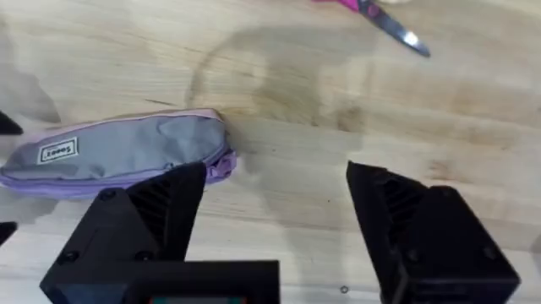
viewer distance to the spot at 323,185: 40 cm
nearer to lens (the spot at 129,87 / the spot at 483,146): The spot at 129,87
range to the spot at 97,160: 28 cm
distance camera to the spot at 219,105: 37 cm
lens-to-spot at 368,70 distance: 37 cm
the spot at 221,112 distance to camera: 37 cm
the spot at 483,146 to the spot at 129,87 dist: 45 cm
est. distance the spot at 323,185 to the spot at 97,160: 26 cm
